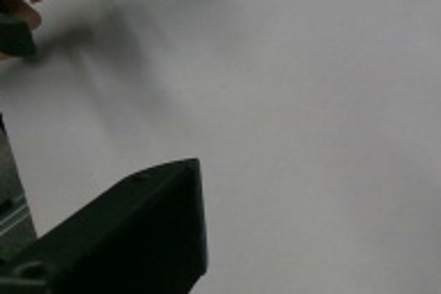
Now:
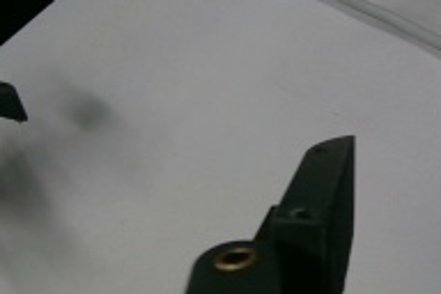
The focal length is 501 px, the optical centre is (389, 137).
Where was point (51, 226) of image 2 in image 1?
[148, 80]
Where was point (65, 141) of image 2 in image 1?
[166, 4]
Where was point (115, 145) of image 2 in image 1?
[218, 17]
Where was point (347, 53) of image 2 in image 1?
out of view
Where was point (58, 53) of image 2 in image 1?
out of view
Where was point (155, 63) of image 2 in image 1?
out of view
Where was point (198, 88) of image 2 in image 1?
out of view
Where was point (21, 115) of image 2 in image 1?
out of view
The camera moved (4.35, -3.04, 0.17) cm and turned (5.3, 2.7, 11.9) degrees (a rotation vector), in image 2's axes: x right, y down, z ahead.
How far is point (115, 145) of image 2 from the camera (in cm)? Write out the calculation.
Same point in image 1: (218, 17)
Lens distortion: small
With the camera's turn undone = (218, 17) rotated by (-5.3, -2.7, -11.9) degrees = (177, 103)
Parallax in x = 177 - 115 = 62 px
Pixels from centre = 177 - 389 = -212 px
Depth = (focal length * move right - pixels from centre * move ahead) / parallax = (501 * 4.35 - (-212) * 0.17) / 62 = (2179.35 - (-36.04)) / 62 = 2215.39 / 62 = 35.7 cm
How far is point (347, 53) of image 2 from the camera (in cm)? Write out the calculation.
Same point in image 1: out of view, so can't triangulate
Depth: about 31.0 cm
